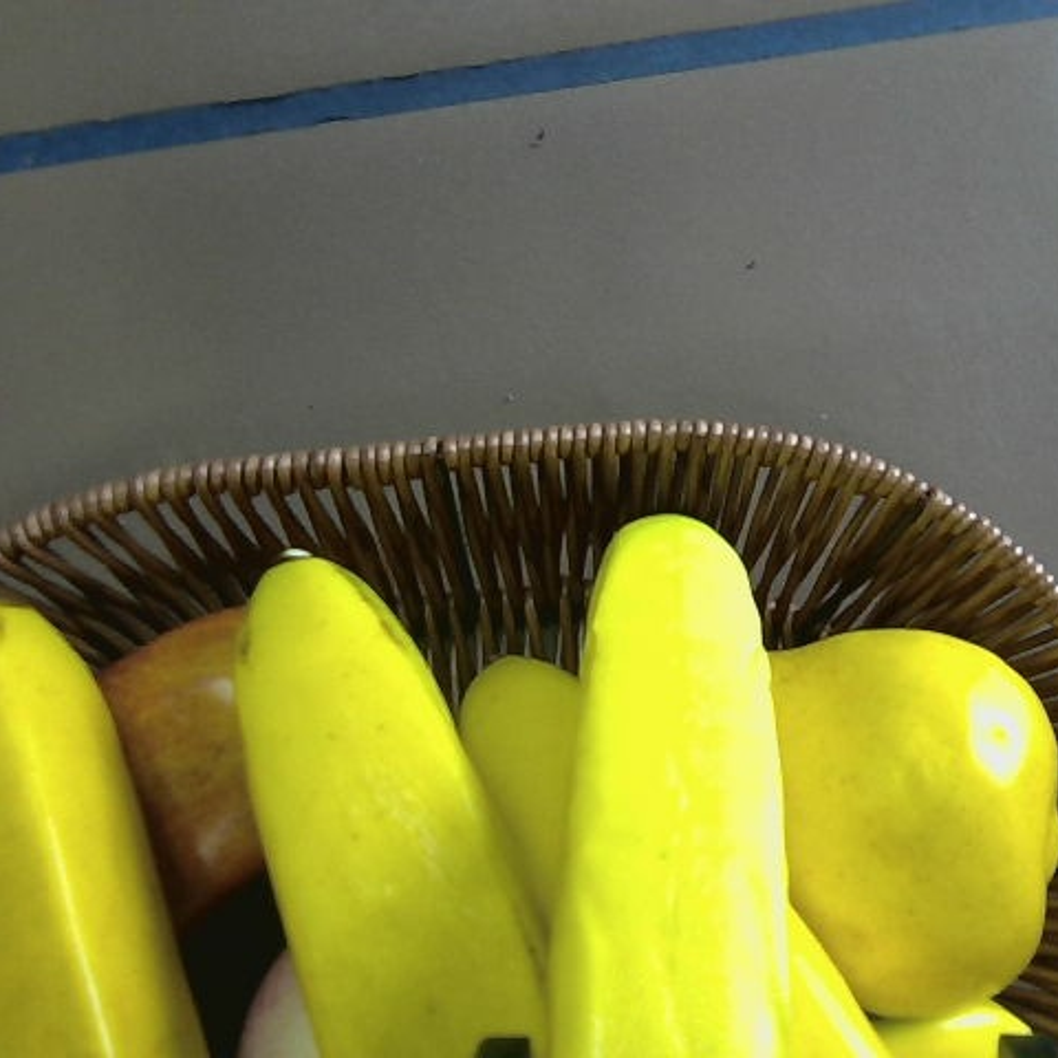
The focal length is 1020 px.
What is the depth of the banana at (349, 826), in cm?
15.9
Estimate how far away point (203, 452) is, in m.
0.259
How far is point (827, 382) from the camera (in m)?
0.270
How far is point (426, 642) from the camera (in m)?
0.254
